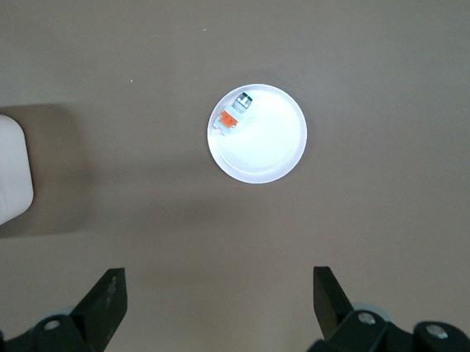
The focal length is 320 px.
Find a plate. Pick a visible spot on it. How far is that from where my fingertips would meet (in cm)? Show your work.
Where the fingertips would meet: at (219, 273), depth ≈ 16.4 cm
Plate: at (263, 148), depth ≈ 60.7 cm
Ahead = object depth − fingertip depth = 60.7 − 16.4 = 44.3 cm
Right of the fingertips ≈ 5.5 cm
Down from the fingertips ≈ -7.7 cm
Straight-line distance = √(ahead² + right² + down²) = √(44.3² + 5.5² + (-7.7)²) = 45.3 cm
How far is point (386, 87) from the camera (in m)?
0.59
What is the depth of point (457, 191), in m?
0.61
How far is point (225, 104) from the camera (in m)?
0.59
